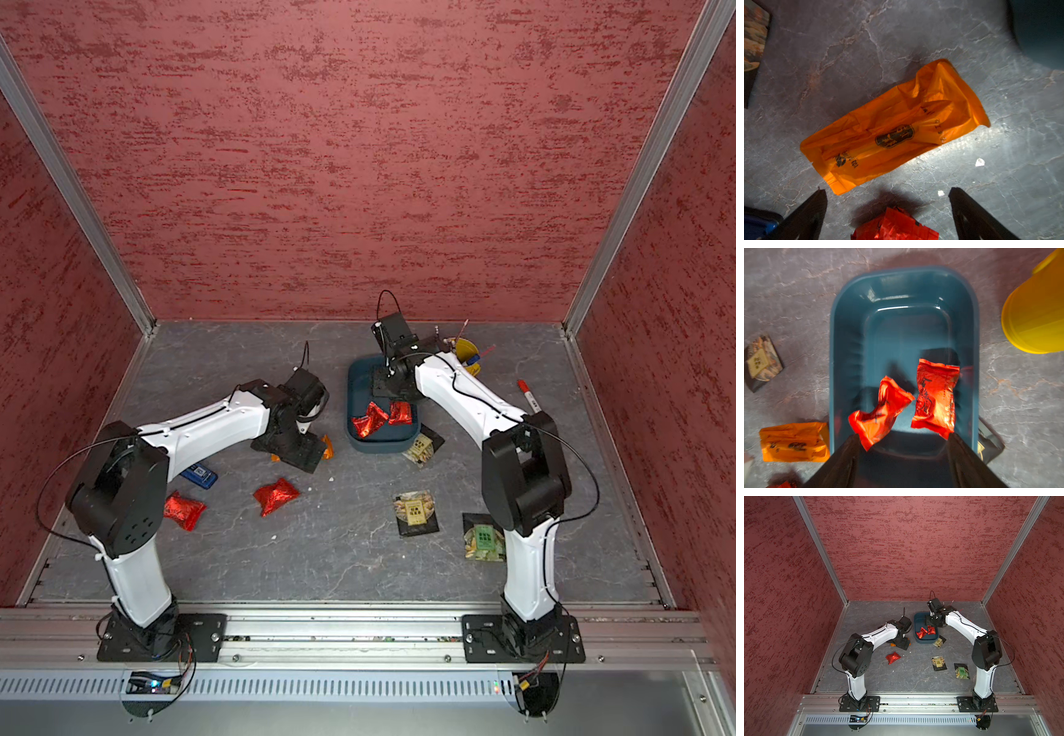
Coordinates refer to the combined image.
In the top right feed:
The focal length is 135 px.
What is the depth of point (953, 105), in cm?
9.2
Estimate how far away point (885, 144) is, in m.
0.098
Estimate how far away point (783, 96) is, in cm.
12.8
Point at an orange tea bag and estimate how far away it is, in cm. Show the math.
Pixel: (895, 128)
Edges: (812, 162), (971, 89)
Size in the image = sqrt((971 - 812)**2 + (162 - 89)**2) = 175 px
Actual size ~ 12.6 cm
Distance = focal length * actual size / size in the image = 135 * 12.6 / 175 = 9.7 cm
